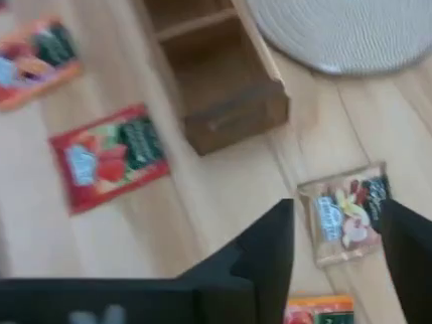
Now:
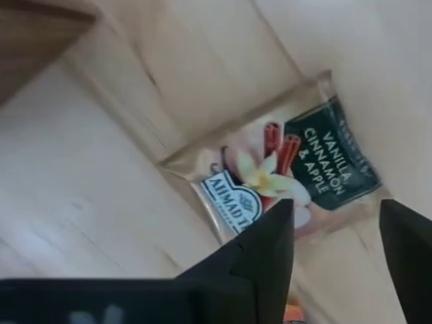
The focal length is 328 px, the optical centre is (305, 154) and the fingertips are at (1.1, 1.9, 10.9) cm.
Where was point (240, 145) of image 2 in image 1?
[338, 186]
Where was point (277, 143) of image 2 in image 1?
[356, 189]
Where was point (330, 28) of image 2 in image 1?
[385, 146]
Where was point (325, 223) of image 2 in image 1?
[376, 241]
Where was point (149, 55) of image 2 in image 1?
[303, 141]
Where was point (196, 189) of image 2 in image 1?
[311, 202]
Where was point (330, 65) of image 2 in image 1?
[386, 160]
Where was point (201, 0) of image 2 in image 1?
[332, 124]
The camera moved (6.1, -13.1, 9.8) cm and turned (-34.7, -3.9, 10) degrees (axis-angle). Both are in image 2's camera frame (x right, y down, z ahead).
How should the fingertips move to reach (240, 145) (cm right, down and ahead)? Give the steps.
Same point in image 1: (338, 186)
Lens distortion: small
Without the rotation = (338, 186) rotated by (34.7, 3.9, -10) degrees = (354, -39)
Parallax in y = -39 - 145 = -184 px
Pixels from centre = -39 - 154 = -193 px
Depth = (focal length · move down - pixels from centre · move ahead) / parallax = (328 · (-13.1) - (-193) · 9.8) / (-184) = (-4296.8 - (-1891.4)) / (-184) = -2405.4 / (-184) = 13.1 cm
Right of the camera = (x - centre x) · depth / focal length = (240 - 305) · 13.1 / 328 = -2.6 cm
Down from the camera = (y - centre y) · depth / focal length = (145 - 154) · 13.1 / 328 = -0.4 cm
From the fingertips = (right, down, depth) - fingertips = (-2.6, -0.4, 13.1) - (1.1, 1.9, 10.9) = (-3.7, -2.3, 2.2) cm
Is that point where the fingertips would close? no
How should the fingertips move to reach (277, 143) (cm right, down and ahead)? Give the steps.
Same point in image 1: (356, 189)
Lens distortion: small
Without the rotation = (356, 189) rotated by (34.7, 3.9, -10) degrees = (375, -39)
Parallax in y = -39 - 143 = -182 px
Pixels from centre = -39 - 154 = -193 px
Depth = (focal length · move down - pixels from centre · move ahead) / parallax = (328 · (-13.1) - (-193) · 9.8) / (-182) = (-4296.8 - (-1891.4)) / (-182) = -2405.4 / (-182) = 13.2 cm
Right of the camera = (x - centre x) · depth / focal length = (277 - 305) · 13.2 / 328 = -1.1 cm
Down from the camera = (y - centre y) · depth / focal length = (143 - 154) · 13.2 / 328 = -0.4 cm
From the fingertips = (right, down, depth) - fingertips = (-1.1, -0.4, 13.2) - (1.1, 1.9, 10.9) = (-2.2, -2.3, 2.3) cm
Is that point where the fingertips would close? no
